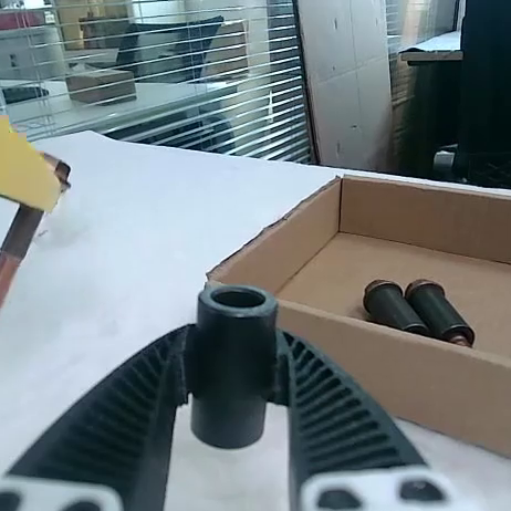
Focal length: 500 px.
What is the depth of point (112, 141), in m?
0.627
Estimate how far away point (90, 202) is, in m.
0.445
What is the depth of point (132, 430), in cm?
9.2
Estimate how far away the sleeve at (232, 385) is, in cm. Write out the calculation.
True span ≈ 4.0 cm
Opposite edges: (232, 285), (232, 448)
Span in the image = 448 − 285 = 163 px
Distance = focal length × true span ÷ span in the image = 500 × 4.0 ÷ 163 = 12.3 cm
